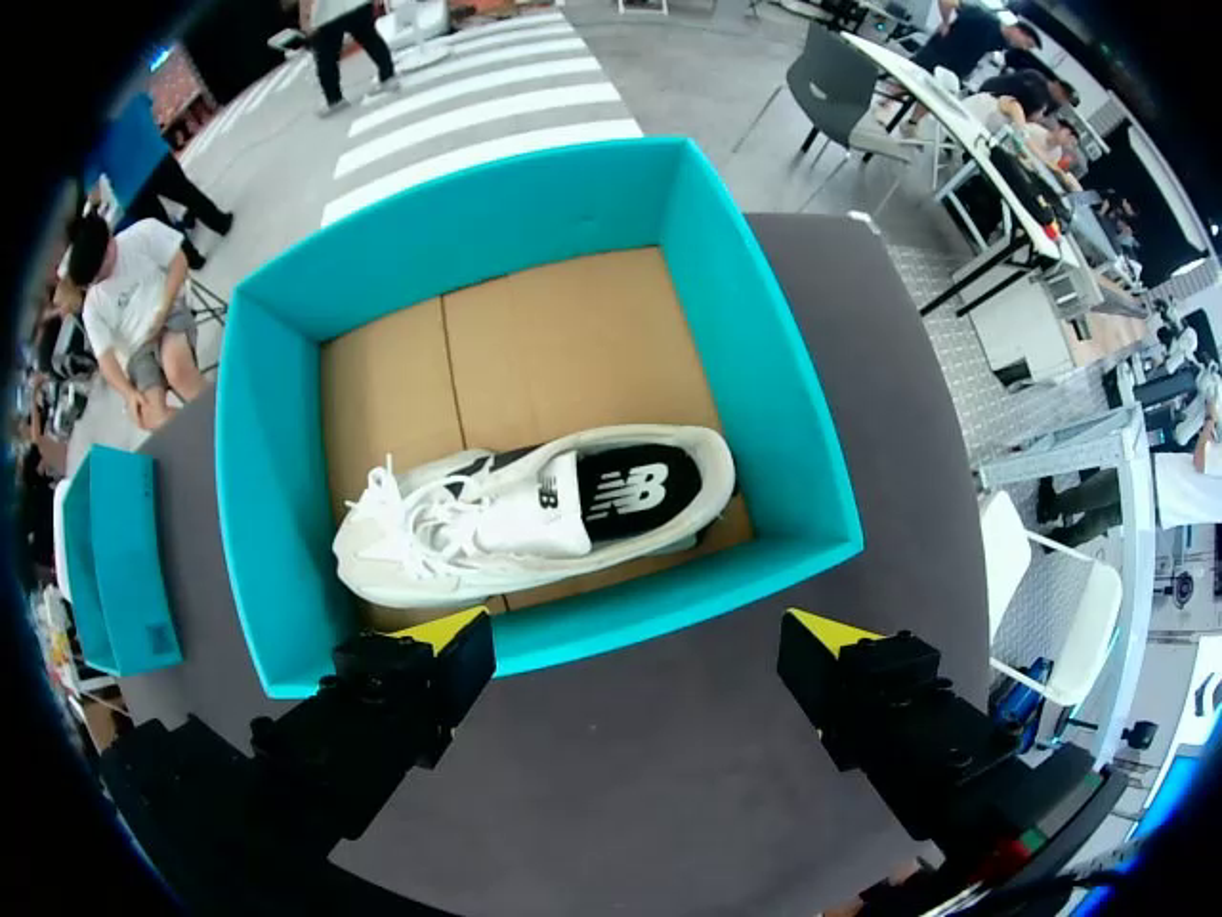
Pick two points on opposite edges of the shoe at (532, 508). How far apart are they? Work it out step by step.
Physical size ≈ 7.2 cm
Edges: (525, 450), (543, 582)
Apparent size = √((543 - 525)² + (582 - 450)²) = 133 px
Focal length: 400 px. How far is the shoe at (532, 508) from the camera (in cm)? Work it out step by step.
Depth = focal length × physical size / apparent size = 400 × 7.2 / 133 = 21.7 cm
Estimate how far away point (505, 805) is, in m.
0.268
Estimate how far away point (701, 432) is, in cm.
21.1
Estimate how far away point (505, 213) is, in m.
0.244
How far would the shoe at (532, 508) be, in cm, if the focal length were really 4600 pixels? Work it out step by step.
Depth = focal length × physical size / apparent size = 4600 × 7.2 / 133 = 249.0 cm
